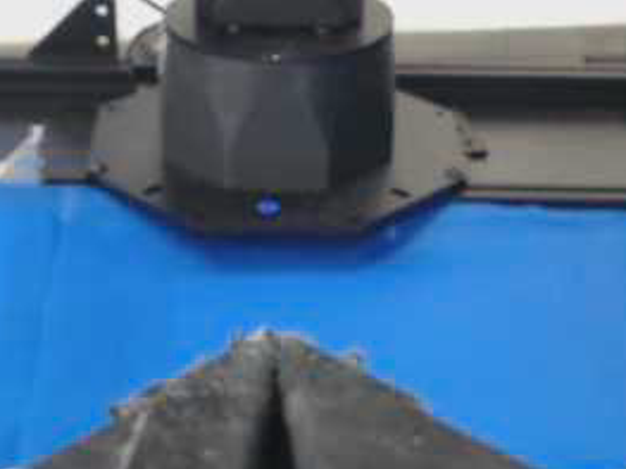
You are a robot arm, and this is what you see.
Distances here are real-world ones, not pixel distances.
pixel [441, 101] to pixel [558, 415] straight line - 33.0 centimetres.
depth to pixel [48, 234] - 78.9 centimetres.
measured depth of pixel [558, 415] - 66.1 centimetres.
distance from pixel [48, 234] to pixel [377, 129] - 18.3 centimetres.
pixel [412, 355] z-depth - 70.1 centimetres.
